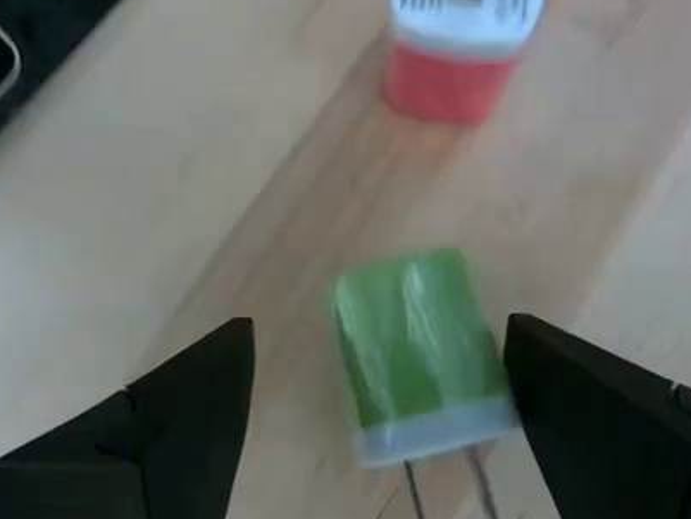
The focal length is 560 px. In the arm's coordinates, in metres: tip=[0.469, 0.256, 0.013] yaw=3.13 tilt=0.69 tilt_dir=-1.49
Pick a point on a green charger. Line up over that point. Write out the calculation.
Green charger: pixel (416, 356)
Where the gripper would land: (395, 345)
Error right in the image ≈ 0.003 m
Error up in the image ≈ -0.004 m
Image right, in the arm's axes = (cos(yaw), sin(yaw)) = (cos(3.13), sin(3.13)) = (-1.000, 0.012)
Image up, in the arm's axes = (-sin(yaw), cos(yaw)) = (-0.012, -1.000)
Move = error right · image right + error up · image up = 0.003 · (-1.000, 0.012) + (-0.004) · (-0.012, -1.000) = (-0.003, 0.004) m
Target = tip + move = (0.469, 0.256) + (-0.003, 0.004) = (0.466, 0.260) m
Distance to move = √((-0.003)² + 0.004²) = 0.005 m
Lined up to begin with (within 0.02 m)? 0.005 < 0.02, so yes
